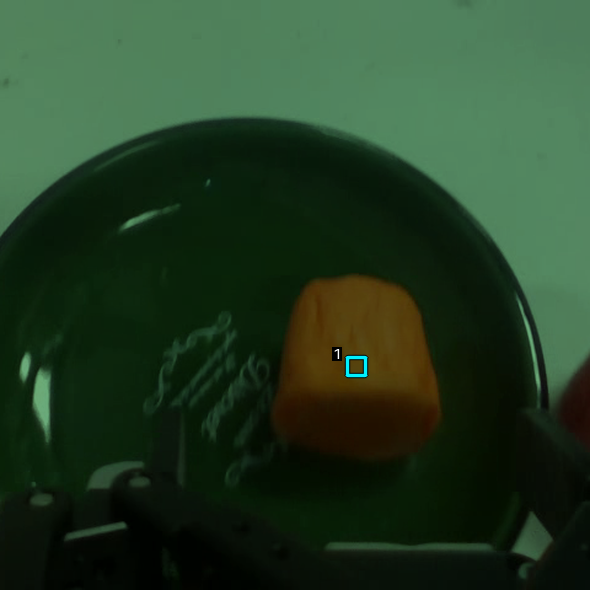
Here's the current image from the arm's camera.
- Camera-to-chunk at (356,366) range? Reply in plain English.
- Somewhere near 24.0 centimetres.
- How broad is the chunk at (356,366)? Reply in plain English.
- Close to 5.2 centimetres.
